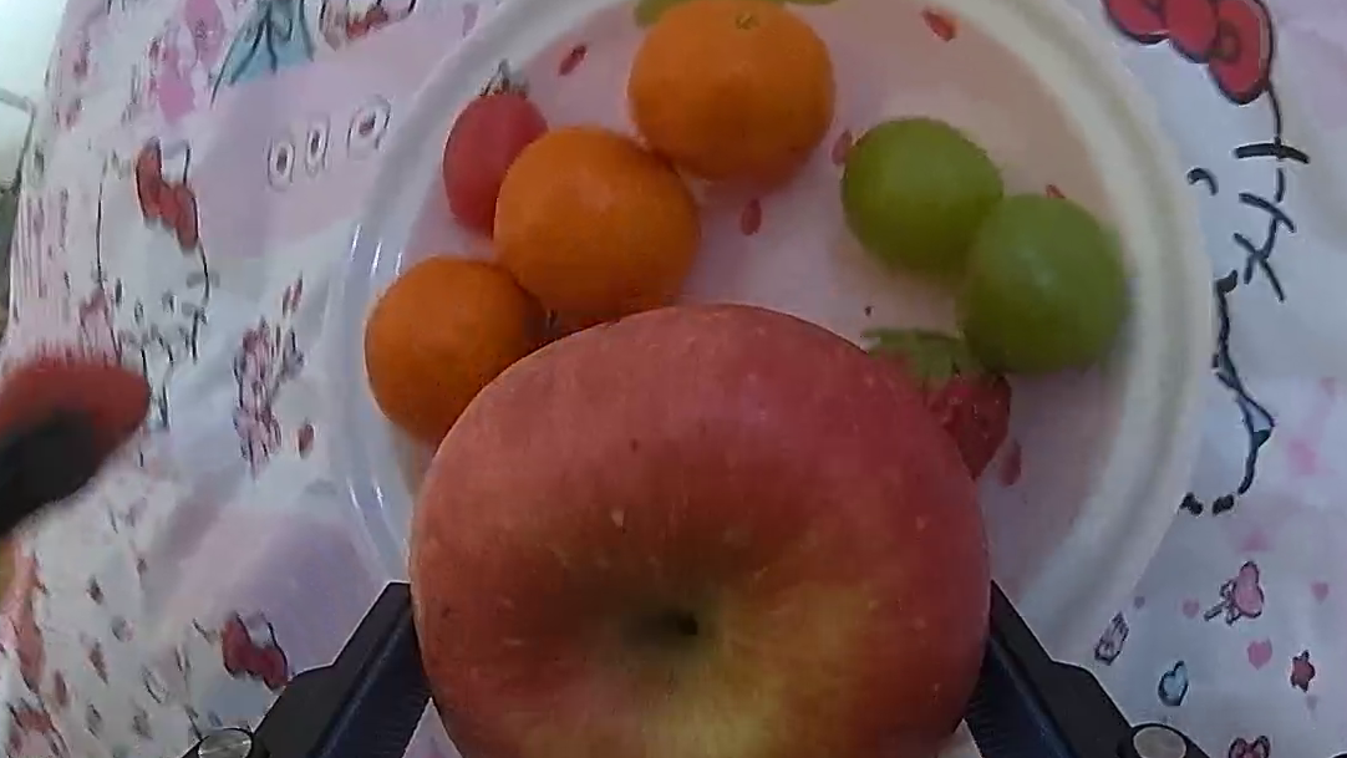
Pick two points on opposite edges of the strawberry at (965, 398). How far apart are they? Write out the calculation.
True size: about 2.7 cm
Edge pixels: (909, 330), (1002, 444)
Apparent size = sqrt((1002 - 909)^2 + (444 - 330)^2) = 147 px
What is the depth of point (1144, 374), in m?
0.119
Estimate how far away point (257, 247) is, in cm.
22.6
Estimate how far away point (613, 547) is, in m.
0.085
